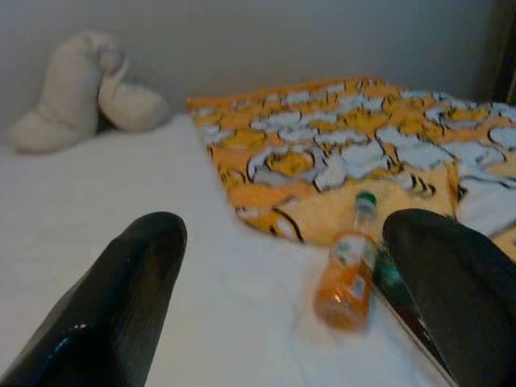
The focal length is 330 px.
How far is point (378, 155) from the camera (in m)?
0.665
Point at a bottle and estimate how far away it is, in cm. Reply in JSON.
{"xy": [341, 301], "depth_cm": 31.1}
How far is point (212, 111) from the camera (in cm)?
105.6
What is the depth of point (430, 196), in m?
0.469
